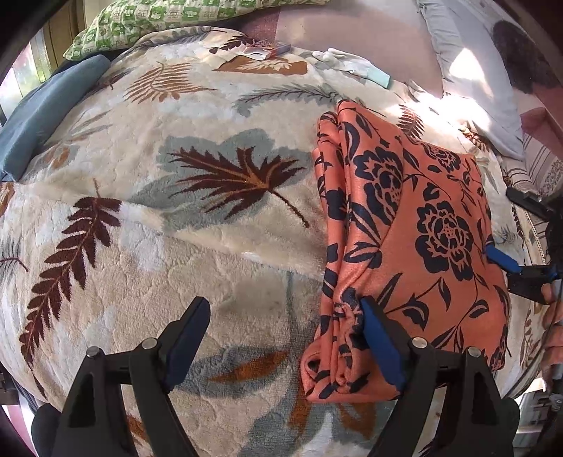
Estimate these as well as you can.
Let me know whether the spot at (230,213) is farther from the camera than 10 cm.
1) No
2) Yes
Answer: 2
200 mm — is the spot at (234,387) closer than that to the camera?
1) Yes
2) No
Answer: 1
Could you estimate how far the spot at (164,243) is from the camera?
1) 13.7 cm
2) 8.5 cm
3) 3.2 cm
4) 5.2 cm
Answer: 1
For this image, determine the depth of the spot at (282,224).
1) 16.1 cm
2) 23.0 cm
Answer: 1
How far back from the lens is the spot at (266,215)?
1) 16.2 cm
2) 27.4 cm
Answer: 1
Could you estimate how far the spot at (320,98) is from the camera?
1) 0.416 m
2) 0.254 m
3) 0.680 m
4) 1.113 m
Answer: 2
